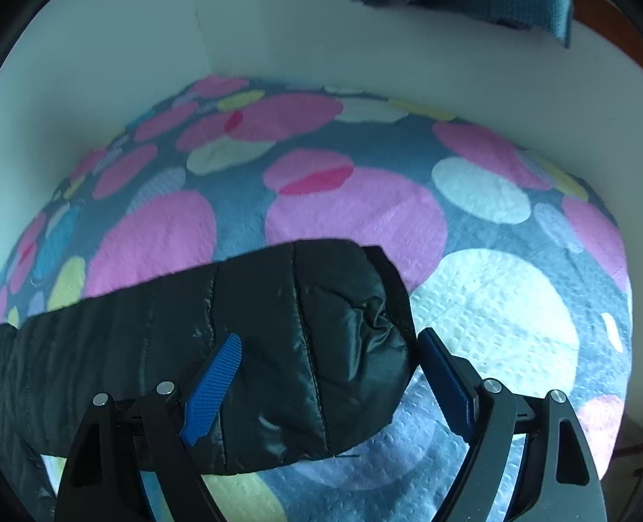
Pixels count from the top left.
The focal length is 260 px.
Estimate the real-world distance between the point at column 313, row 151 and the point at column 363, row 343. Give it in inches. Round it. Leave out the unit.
8
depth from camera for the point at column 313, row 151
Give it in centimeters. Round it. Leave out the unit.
23
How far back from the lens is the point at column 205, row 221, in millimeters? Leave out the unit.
193
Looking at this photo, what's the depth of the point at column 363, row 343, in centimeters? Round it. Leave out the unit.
10
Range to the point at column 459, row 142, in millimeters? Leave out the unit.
224
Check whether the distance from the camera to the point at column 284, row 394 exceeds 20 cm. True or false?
False
